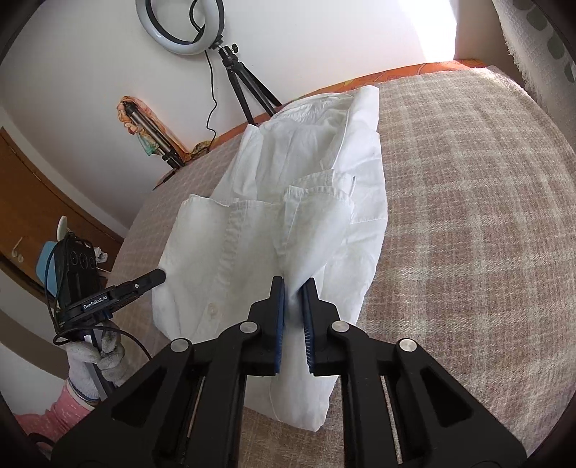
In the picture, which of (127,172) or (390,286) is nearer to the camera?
(390,286)

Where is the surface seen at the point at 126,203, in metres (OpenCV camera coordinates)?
(-1.109, -0.158, 1.213)

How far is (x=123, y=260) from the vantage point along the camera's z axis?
0.571 m

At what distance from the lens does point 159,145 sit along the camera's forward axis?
608mm

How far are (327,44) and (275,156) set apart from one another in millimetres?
289

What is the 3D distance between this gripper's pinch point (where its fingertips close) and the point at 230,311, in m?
0.085

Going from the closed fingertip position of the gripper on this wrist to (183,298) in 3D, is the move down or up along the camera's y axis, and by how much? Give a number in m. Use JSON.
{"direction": "down", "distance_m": 0.049}

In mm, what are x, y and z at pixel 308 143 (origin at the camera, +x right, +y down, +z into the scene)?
(26, -112, 284)

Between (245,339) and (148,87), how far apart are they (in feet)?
2.363

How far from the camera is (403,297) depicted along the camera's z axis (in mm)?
139

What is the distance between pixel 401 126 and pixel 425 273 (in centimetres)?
18.9

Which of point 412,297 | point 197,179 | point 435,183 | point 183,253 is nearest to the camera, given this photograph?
point 412,297

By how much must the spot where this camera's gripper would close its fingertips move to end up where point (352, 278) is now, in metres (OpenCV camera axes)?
(0.045, 0.001, 0.024)

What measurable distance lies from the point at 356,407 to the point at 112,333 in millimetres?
307

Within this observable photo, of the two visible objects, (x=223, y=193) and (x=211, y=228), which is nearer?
(x=211, y=228)

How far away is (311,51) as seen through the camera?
0.356 meters

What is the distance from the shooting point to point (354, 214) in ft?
0.582

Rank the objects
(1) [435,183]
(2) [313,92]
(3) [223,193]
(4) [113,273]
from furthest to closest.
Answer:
(4) [113,273] → (2) [313,92] → (3) [223,193] → (1) [435,183]

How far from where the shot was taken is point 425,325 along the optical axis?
119mm

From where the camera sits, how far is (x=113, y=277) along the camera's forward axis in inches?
22.77

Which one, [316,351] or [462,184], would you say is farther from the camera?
[462,184]

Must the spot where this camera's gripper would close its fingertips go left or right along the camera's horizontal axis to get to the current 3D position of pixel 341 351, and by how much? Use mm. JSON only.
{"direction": "right", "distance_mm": 19}

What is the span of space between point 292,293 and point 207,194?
342 mm

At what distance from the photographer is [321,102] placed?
329 millimetres

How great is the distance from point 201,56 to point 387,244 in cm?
56.2

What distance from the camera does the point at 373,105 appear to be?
23.7cm

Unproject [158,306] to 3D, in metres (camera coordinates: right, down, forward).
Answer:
(-0.172, 0.105, 0.241)
